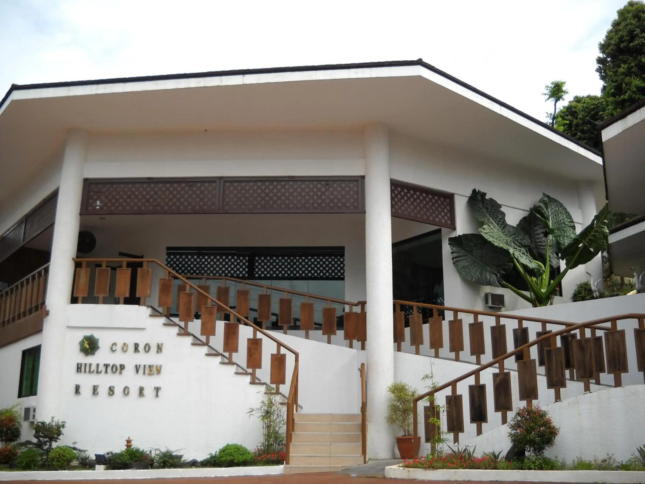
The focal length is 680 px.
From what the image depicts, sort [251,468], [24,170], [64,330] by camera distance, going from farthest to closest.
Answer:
[24,170] > [64,330] > [251,468]

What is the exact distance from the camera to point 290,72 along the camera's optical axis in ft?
33.6

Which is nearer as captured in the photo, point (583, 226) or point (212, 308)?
point (212, 308)

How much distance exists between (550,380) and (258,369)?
206 inches

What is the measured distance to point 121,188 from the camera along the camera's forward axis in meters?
11.9

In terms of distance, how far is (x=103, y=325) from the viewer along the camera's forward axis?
11.0m

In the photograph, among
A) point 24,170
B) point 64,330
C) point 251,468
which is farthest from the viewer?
point 24,170

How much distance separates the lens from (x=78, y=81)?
35.0ft

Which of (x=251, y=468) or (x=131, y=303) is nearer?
(x=251, y=468)

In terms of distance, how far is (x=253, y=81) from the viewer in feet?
33.8

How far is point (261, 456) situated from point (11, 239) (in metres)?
8.30

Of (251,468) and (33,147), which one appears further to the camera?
(33,147)

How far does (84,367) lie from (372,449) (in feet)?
15.3

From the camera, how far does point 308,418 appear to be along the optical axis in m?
10.5

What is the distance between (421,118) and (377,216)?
1.84 m

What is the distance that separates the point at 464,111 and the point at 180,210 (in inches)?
197

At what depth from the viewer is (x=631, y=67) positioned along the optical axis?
2031 centimetres

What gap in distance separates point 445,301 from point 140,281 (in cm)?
534

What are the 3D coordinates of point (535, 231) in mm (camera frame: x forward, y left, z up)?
(13047, -4063, 191)

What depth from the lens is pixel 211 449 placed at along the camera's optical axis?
10.2m

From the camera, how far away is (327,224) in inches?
583

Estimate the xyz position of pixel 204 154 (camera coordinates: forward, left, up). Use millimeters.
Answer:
(11875, 2046, 1520)

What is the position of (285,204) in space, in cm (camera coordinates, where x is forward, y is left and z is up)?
(1152, 62, 63)
